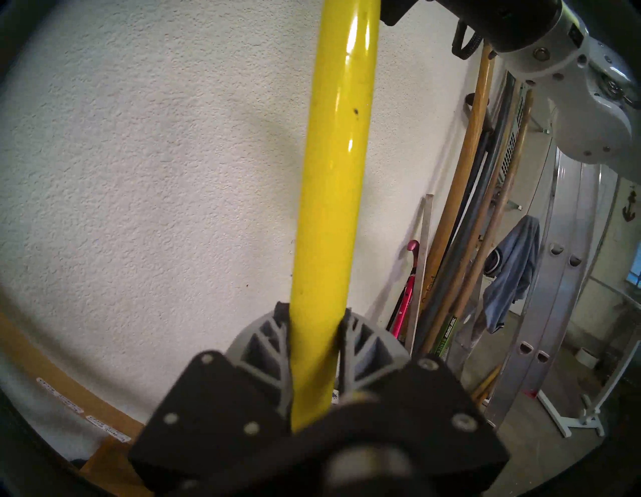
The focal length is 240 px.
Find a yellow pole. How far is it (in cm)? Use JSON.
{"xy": [346, 52], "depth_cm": 9.0}
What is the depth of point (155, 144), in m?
0.19
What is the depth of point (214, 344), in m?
0.33
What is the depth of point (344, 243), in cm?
10.6
